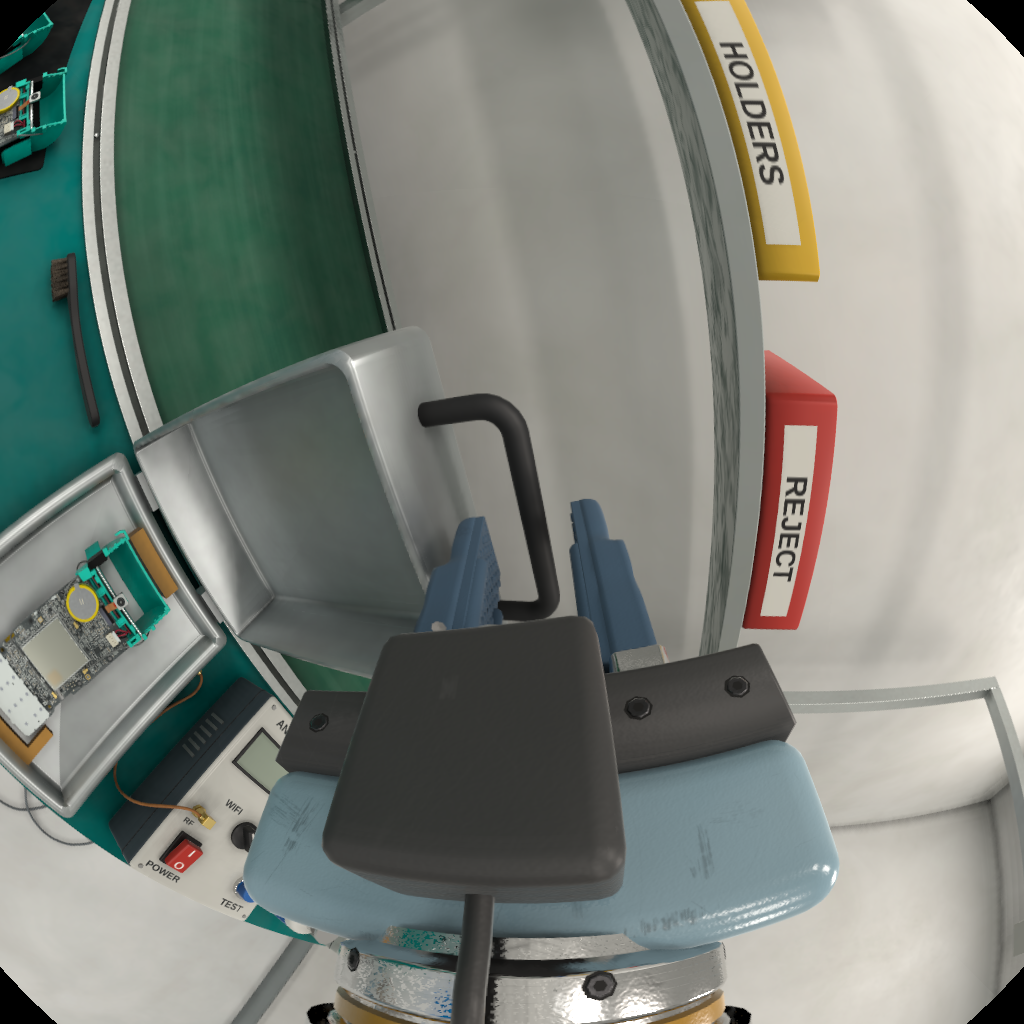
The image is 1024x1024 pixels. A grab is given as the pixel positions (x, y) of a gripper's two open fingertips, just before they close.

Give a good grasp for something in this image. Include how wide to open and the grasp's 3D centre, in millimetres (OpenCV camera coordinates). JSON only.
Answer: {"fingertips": [[59, 347], [93, 336]], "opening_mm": 29, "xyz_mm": [-301, -118, 152]}

